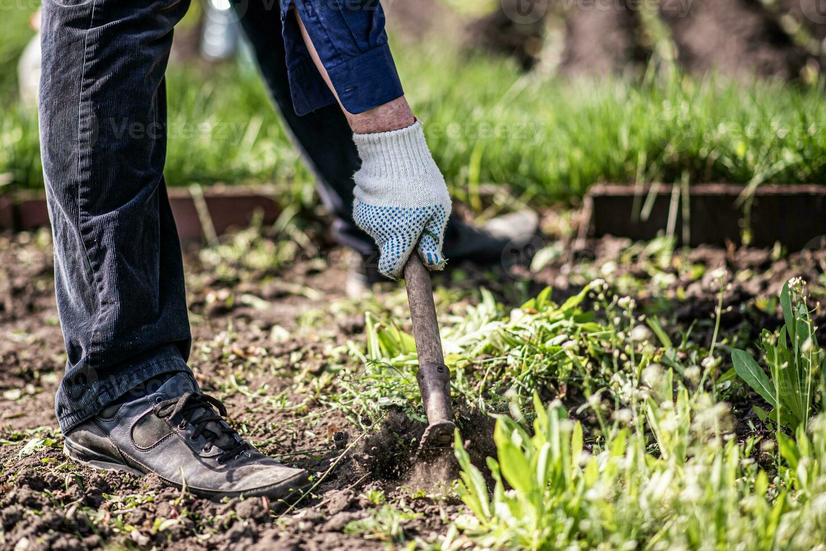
Q1. What gripper opening do I need for the glove cuff @ (394, 157) (m)? Number only.
A1. 0.08

Q2. How long would a straight line from the black leather shoe @ (181, 445) to the jacket cuff @ (367, 80) be (m)? Number only.
A2. 0.47

Q3. Next: overall length of the black leather shoe @ (181, 445). Use m. Number only.
A3. 0.27

